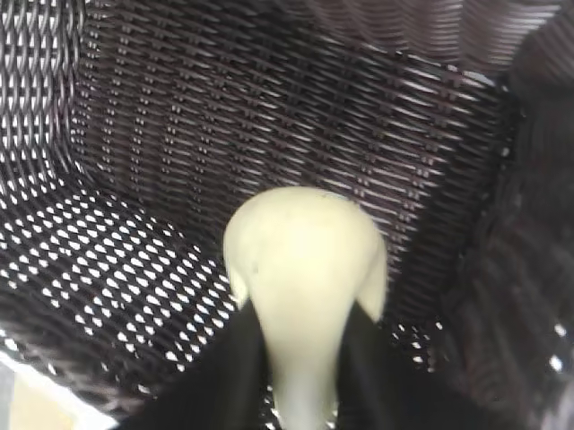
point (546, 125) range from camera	15.5 cm
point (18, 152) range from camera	23.3 cm
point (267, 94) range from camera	21.1 cm
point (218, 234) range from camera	23.0 cm
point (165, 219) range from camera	23.8 cm
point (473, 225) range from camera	19.5 cm
